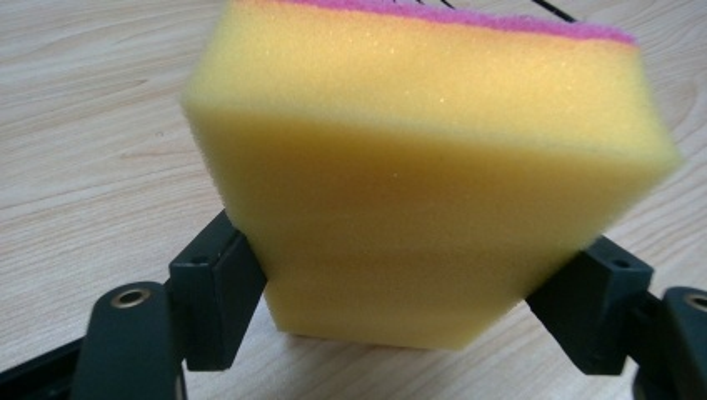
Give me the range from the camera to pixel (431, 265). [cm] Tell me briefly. The depth of pixel (431, 265) is 7.2cm.
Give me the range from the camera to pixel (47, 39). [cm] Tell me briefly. The depth of pixel (47, 39) is 23.7cm.
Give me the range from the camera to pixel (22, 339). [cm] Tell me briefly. The depth of pixel (22, 339) is 13.7cm.
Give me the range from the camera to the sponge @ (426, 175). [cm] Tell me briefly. The depth of the sponge @ (426, 175) is 4.9cm.
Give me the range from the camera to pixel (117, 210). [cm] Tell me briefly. The depth of pixel (117, 210) is 17.1cm.
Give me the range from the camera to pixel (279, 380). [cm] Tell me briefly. The depth of pixel (279, 380) is 13.7cm.
